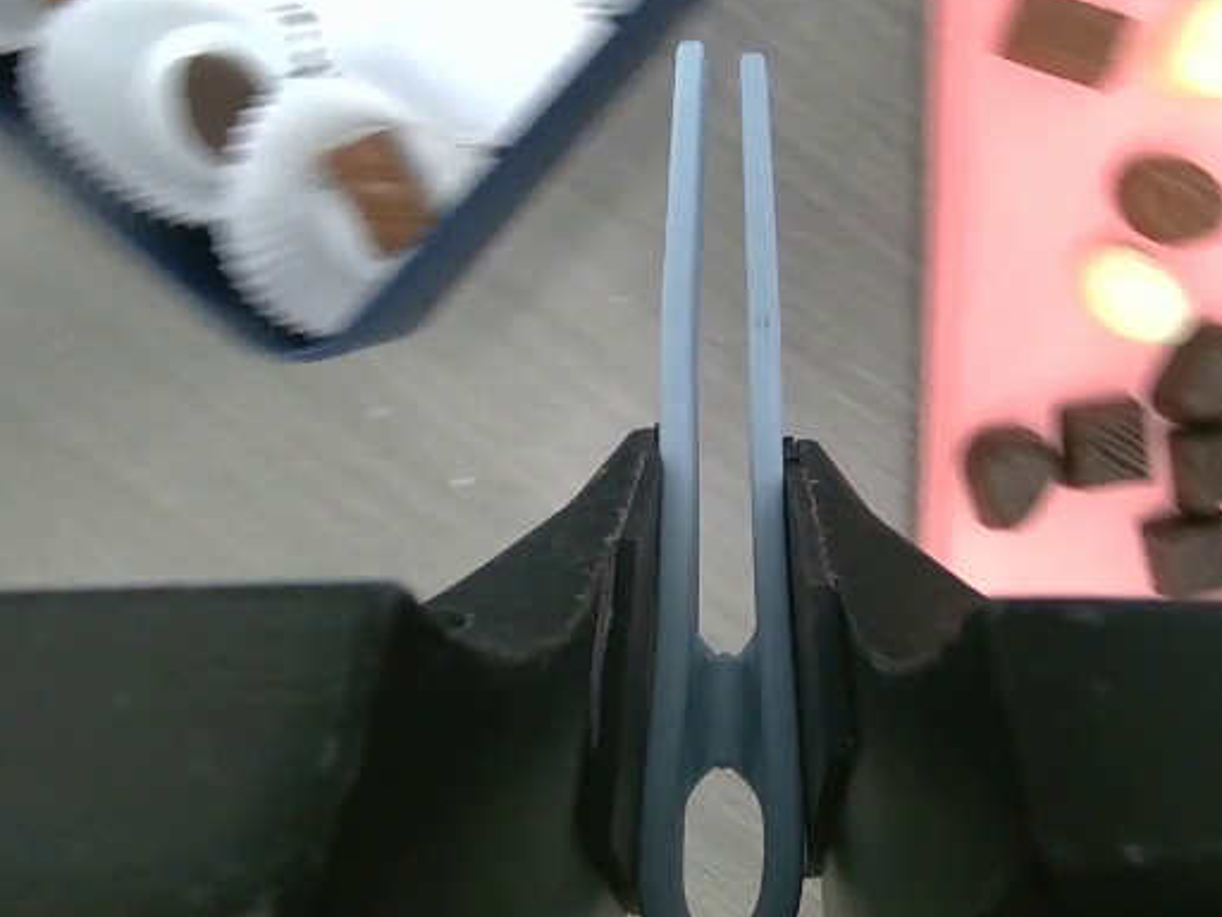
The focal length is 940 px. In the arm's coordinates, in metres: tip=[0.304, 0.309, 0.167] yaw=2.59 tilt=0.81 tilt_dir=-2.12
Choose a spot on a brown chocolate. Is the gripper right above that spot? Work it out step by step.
Brown chocolate: pixel (1063, 37)
Where the gripper would land: (735, 373)
Offset right in the picture ≈ 0.093 m
Offset up in the picture ≈ 0.099 m
Picture right, in the arm's axes = (cos(yaw), sin(yaw)) = (cos(2.59), sin(2.59)) = (-0.852, 0.524)
Picture up, in the arm's axes = (-sin(yaw), cos(yaw)) = (-0.524, -0.852)
Move = offset right × picture right + offset up × picture up = 0.093 × (-0.852, 0.524) + 0.099 × (-0.524, -0.852) = (-0.131, -0.036) m
Goal = tip + move = (0.304, 0.309) + (-0.131, -0.036) = (0.173, 0.273) m
Length of the move = √((-0.131)² + (-0.036)²) = 0.136 m
Lined up (within 0.02 m)? 0.136 ≥ 0.02, so no
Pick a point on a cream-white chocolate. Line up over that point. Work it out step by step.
Cream-white chocolate: pixel (1132, 292)
Where the gripper would land: (735, 373)
Offset right in the picture ≈ 0.118 m
Offset up in the picture ≈ 0.027 m
Picture right, in the arm's axes = (cos(yaw), sin(yaw)) = (cos(2.59), sin(2.59)) = (-0.852, 0.524)
Picture up, in the arm's axes = (-sin(yaw), cos(yaw)) = (-0.524, -0.852)
Move = offset right × picture right + offset up × picture up = 0.118 × (-0.852, 0.524) + 0.027 × (-0.524, -0.852) = (-0.115, 0.039) m
Goal = tip + move = (0.304, 0.309) + (-0.115, 0.039) = (0.189, 0.348) m
Length of the move = √((-0.115)² + 0.039²) = 0.121 m
Already lined up (within 0.02 m)? 0.121 ≥ 0.02, so no
